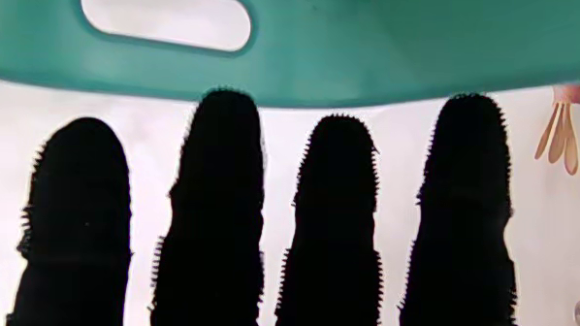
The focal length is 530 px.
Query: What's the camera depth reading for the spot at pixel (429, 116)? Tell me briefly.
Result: Estimated at 50.9 centimeters.
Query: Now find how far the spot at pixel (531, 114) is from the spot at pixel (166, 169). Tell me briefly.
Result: Somewhere around 39.1 centimeters.
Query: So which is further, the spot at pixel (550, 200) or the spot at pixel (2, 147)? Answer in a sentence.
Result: The spot at pixel (550, 200) is further.
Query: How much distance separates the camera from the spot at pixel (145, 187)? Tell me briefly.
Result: Estimated at 39.4 centimeters.
